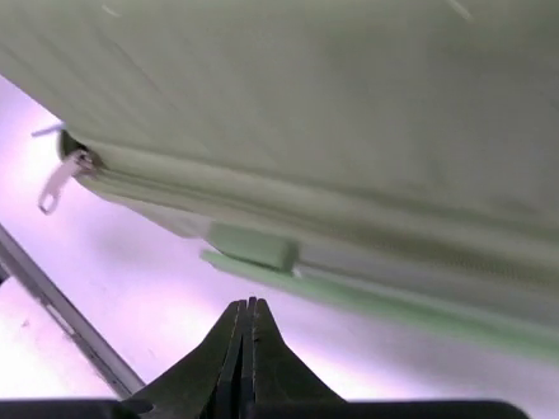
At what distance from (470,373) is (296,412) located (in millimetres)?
274

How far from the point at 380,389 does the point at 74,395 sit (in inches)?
8.58

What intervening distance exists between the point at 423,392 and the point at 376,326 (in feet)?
0.149

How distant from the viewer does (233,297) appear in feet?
1.105

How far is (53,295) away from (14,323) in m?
0.042

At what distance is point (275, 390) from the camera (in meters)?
0.080

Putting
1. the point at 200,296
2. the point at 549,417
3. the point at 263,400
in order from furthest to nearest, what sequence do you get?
the point at 200,296
the point at 549,417
the point at 263,400

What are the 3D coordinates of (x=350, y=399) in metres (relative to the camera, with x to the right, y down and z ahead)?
(0.041, 0.112, 0.289)

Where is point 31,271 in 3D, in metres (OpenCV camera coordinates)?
(-0.205, 0.051, 0.404)

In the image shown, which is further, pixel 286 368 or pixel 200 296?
pixel 200 296

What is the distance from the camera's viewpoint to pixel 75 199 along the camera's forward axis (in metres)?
0.414

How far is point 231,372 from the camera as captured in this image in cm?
8.9

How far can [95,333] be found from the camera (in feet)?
1.186

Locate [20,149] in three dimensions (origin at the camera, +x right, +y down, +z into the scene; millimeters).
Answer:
(-238, -56, 459)

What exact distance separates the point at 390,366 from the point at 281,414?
0.900ft

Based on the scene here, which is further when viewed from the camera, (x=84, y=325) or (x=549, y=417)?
(x=84, y=325)

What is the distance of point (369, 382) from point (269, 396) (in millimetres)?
229

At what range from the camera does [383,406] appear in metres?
0.033

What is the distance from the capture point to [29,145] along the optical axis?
45.7 cm

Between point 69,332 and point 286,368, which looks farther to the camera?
point 69,332

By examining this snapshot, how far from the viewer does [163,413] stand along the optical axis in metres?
0.068

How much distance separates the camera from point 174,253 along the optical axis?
0.364 m

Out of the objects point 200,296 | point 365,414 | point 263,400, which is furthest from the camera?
point 200,296
